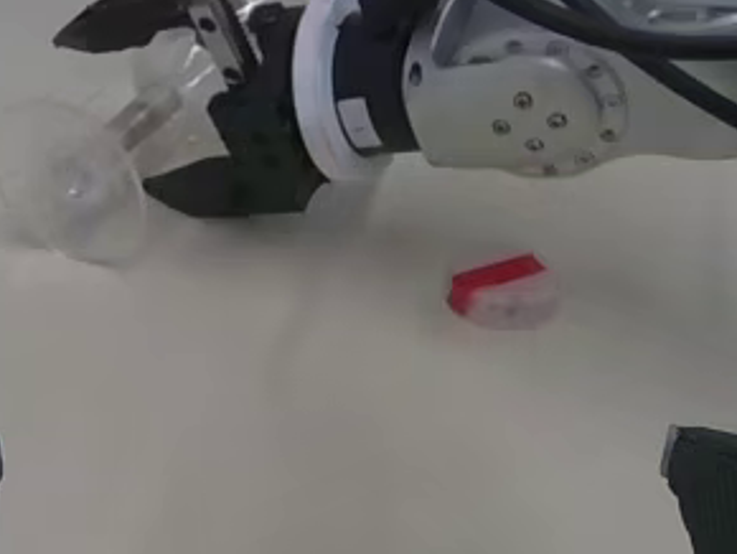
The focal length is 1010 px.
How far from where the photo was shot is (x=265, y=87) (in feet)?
1.151

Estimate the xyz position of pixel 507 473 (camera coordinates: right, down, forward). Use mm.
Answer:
(43, 62, 317)

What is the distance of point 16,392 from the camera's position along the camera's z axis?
13.02 inches

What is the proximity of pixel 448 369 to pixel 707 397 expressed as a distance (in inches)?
3.38

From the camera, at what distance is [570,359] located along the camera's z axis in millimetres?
363

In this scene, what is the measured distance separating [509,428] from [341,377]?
5.8 centimetres

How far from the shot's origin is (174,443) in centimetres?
31.3

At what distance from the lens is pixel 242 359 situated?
34.4cm

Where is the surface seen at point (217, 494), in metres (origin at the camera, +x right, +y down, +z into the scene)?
(-0.046, 0.066, 0.296)

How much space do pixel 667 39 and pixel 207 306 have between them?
0.179 metres

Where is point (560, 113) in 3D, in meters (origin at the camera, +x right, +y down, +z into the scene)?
(0.056, -0.048, 0.313)

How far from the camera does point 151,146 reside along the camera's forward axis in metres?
0.379

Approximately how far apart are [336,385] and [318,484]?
0.045 meters

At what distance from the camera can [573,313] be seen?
0.384m

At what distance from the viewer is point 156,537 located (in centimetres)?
28.3

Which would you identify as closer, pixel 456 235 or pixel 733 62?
pixel 733 62

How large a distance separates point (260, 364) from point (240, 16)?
0.120 meters

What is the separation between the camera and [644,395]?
13.71 inches

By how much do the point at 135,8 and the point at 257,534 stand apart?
0.186 m
